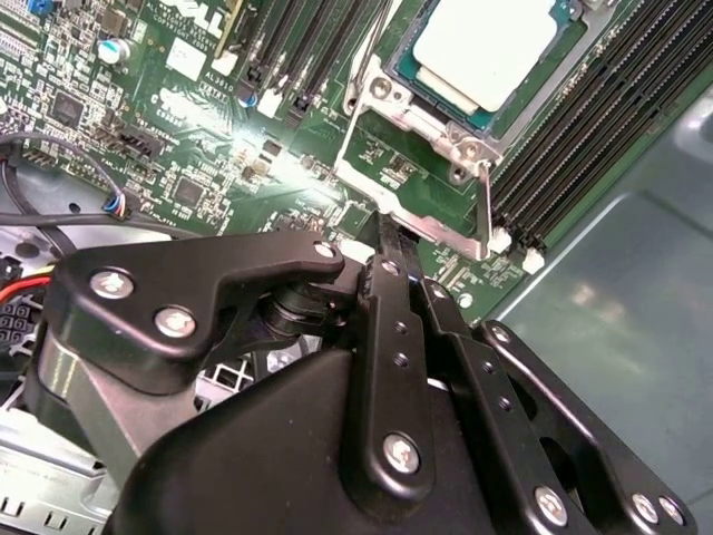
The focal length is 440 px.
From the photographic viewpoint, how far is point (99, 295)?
6.5 cm

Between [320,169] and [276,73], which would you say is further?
[320,169]

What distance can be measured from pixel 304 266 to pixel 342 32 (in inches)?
4.41

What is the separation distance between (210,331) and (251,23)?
13.5 centimetres

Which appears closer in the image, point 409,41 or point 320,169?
point 409,41

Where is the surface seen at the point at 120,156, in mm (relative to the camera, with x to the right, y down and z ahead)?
(-105, -49, 196)

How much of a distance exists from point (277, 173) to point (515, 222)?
0.366 ft

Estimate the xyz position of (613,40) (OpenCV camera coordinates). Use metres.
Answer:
(0.101, -0.088, 0.171)

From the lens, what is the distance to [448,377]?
0.319ft

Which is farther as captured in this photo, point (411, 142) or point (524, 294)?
point (524, 294)

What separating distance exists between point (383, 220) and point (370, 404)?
0.10 meters

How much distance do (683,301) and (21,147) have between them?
0.887 ft

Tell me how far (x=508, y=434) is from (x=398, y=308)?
0.119 ft

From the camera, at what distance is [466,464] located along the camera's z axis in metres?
0.08

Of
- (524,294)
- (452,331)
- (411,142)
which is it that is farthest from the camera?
(524,294)

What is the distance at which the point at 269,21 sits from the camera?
0.17 meters

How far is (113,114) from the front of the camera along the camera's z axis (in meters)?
0.18

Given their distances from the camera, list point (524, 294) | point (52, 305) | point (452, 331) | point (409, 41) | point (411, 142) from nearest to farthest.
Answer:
point (52, 305), point (452, 331), point (409, 41), point (411, 142), point (524, 294)

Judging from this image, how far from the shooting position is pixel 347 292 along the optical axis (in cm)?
11.3

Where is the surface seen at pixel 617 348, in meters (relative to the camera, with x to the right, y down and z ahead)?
(0.097, 0.031, 0.162)

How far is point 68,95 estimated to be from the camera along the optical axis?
18.3 centimetres

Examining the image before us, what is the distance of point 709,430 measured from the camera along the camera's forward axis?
137 millimetres

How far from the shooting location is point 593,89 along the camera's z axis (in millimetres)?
179
